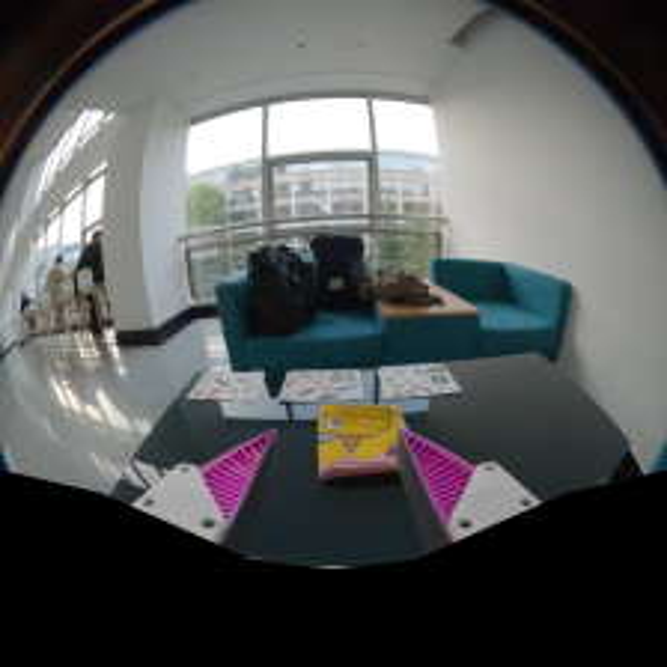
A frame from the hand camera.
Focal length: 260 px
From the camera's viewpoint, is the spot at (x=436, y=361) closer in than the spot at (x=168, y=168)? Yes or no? Yes
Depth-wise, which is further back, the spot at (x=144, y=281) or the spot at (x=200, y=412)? The spot at (x=144, y=281)
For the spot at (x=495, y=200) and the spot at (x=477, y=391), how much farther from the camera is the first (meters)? 1.01 metres
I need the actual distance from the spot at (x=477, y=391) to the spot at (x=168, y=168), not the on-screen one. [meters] 3.55 metres
